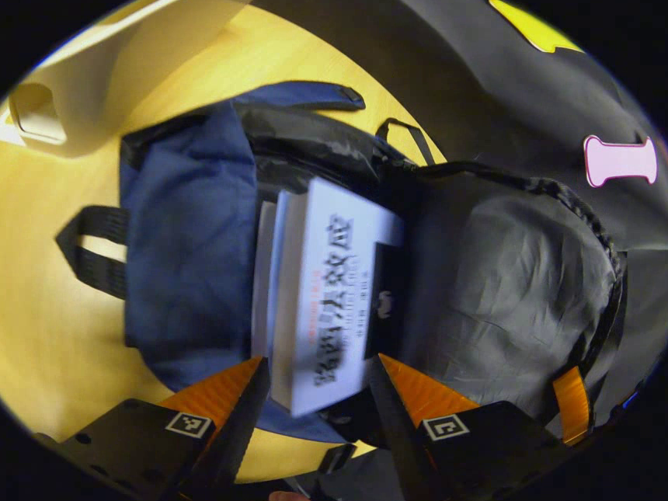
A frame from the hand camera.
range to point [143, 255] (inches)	5.0
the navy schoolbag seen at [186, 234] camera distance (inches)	5.7
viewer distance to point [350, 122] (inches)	11.6
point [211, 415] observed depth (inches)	2.5
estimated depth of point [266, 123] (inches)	6.2
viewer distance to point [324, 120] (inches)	6.9
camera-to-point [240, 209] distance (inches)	6.7
